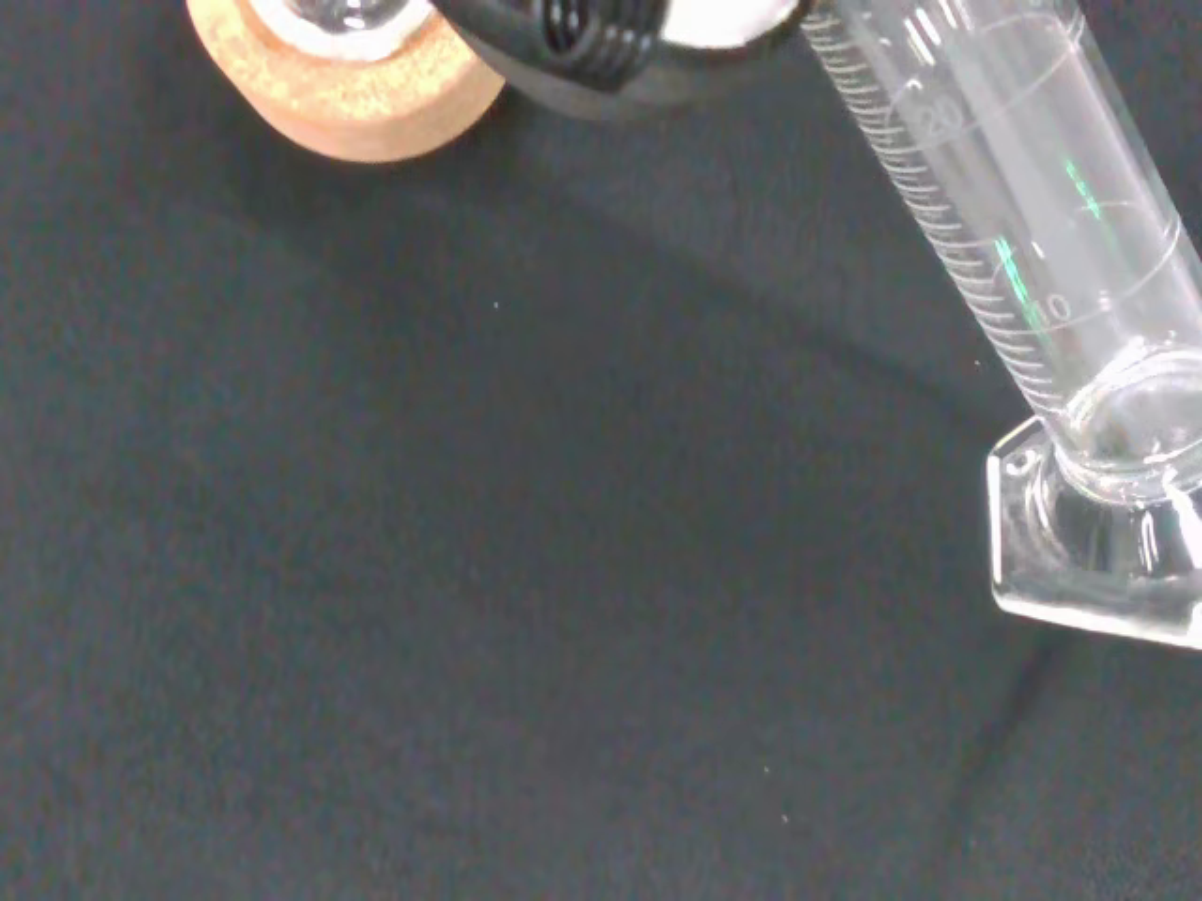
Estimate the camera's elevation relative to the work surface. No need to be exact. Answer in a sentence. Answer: The camera is at 0.30 meters.
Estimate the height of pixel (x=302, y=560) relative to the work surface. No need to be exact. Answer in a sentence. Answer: Its height is 0.00 meters.
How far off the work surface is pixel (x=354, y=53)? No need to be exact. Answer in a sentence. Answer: Its height is 0.03 meters.
